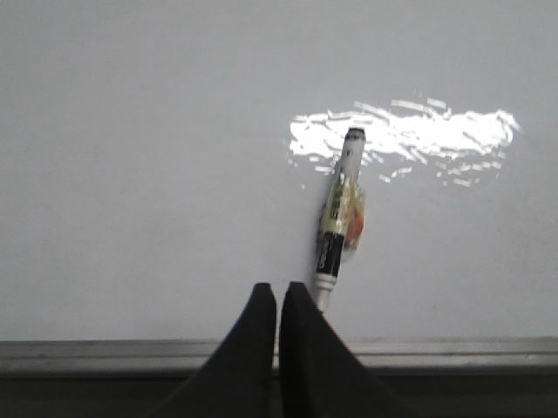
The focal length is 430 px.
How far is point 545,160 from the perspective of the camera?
1.121ft

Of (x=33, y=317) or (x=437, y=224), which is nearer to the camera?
(x=33, y=317)

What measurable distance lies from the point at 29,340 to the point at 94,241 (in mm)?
72

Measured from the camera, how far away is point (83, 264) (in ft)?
0.966

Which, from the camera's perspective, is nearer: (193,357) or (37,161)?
(193,357)

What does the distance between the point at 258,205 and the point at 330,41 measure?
0.160 metres

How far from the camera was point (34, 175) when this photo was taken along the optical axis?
0.315m

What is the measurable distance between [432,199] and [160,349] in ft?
0.715

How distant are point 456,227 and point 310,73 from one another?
16.8 centimetres

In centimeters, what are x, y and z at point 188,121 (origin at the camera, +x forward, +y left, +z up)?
(33.8, 7.1, 5.5)

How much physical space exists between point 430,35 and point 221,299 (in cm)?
28.3

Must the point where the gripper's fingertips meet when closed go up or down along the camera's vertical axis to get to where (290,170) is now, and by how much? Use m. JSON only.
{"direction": "up", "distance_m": 0.049}

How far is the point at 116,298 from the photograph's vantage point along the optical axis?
0.288 metres

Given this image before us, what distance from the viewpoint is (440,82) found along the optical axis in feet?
1.186

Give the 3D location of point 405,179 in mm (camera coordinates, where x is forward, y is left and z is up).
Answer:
(329, -96, 9)

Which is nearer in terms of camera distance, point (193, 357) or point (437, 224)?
point (193, 357)

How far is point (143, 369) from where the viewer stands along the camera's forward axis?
26.9cm

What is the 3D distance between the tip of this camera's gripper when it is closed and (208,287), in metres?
0.187

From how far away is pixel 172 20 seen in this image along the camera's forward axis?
36.9 centimetres

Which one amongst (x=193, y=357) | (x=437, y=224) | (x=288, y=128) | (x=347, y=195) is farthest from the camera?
(x=288, y=128)

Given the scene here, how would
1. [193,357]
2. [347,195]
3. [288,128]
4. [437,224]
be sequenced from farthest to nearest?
[288,128] → [437,224] → [347,195] → [193,357]

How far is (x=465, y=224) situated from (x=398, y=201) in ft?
0.166

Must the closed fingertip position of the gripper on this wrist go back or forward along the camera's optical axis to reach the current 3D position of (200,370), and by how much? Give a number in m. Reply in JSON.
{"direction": "back", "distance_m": 0.042}

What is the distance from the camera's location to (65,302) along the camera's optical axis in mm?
285

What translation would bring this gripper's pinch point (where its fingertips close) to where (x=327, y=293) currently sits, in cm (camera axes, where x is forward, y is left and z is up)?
(16.6, -3.2, -3.4)

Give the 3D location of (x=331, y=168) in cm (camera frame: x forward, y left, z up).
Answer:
(33.0, -4.0, 1.8)

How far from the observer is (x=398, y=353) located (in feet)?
0.929
